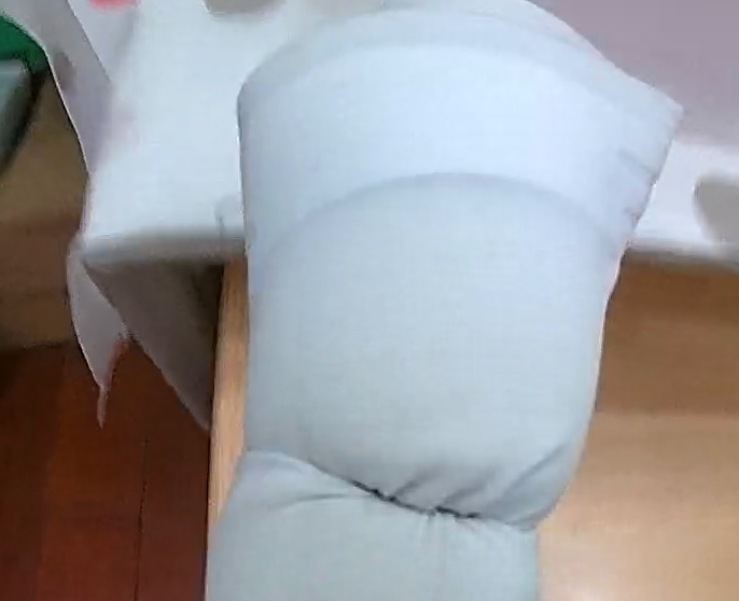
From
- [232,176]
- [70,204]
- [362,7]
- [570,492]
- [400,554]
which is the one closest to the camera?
[400,554]

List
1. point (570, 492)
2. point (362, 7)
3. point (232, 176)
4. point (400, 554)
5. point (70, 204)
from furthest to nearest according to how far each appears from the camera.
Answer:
point (70, 204)
point (570, 492)
point (362, 7)
point (232, 176)
point (400, 554)

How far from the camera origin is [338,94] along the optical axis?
0.268 ft

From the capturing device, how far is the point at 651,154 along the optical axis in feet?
0.283

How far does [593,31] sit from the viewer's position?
17.9 centimetres

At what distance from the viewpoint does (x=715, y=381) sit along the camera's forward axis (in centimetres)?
32.0

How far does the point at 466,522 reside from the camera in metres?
0.072

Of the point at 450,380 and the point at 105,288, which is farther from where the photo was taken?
the point at 105,288

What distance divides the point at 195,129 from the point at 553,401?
0.170 m

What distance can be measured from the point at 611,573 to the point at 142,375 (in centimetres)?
51.4

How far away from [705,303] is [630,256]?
0.601ft

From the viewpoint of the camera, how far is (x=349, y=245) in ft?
0.262

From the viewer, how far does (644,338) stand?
0.330m

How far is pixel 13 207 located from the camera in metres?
0.488

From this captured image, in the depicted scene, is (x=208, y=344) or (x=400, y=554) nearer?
(x=400, y=554)

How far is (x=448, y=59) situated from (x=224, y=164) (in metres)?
0.136

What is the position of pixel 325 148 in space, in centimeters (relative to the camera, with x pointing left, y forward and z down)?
(0.5, 8.3, -2.0)

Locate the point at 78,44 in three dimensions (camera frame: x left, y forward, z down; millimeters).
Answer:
(173, 366, -171)

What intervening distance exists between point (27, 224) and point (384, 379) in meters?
0.503

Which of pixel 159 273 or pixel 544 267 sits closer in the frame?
pixel 544 267

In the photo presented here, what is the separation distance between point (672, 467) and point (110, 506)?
0.510 metres

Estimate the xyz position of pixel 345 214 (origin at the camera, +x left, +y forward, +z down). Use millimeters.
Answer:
(3, 81, -11)

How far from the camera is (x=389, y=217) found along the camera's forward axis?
7.8 cm
